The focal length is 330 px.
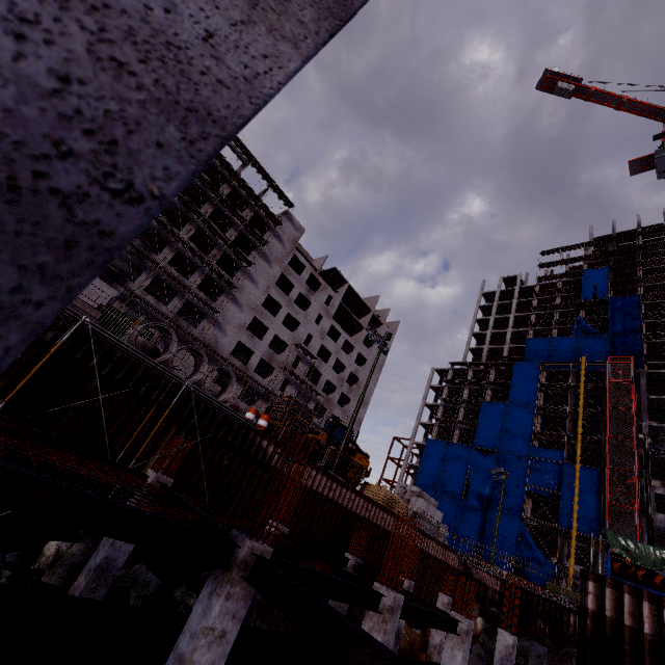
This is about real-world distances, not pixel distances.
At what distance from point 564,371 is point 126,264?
211 feet

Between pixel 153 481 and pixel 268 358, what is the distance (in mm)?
36400

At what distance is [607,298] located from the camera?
191ft

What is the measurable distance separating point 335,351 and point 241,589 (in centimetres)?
4903

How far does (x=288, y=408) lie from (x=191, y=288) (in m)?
24.0

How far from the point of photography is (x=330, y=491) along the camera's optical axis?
1994 centimetres

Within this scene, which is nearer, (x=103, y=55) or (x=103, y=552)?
(x=103, y=55)

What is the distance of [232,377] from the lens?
16.6 meters

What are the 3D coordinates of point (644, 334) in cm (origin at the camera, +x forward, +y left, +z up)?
(5125, -4813, -24)

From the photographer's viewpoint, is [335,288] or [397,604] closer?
[397,604]

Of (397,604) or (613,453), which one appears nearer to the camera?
(397,604)

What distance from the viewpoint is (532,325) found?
2564 inches

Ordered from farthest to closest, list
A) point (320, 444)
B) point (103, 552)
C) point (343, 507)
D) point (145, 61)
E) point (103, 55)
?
point (320, 444) > point (343, 507) > point (103, 552) > point (145, 61) > point (103, 55)

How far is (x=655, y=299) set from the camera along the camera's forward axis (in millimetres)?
54719

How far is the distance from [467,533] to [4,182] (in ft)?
186

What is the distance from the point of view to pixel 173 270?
1471 inches

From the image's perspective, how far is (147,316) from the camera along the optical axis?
37750mm

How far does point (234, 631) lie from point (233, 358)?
125ft

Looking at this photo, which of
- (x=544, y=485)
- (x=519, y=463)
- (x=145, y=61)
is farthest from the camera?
(x=519, y=463)

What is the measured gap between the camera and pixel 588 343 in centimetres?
5538

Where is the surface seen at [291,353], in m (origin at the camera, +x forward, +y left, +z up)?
(48.28, 5.96, -3.09)

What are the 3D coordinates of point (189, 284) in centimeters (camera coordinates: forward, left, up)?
(3856, 1657, 560)

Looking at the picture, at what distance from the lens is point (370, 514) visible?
22.3 meters
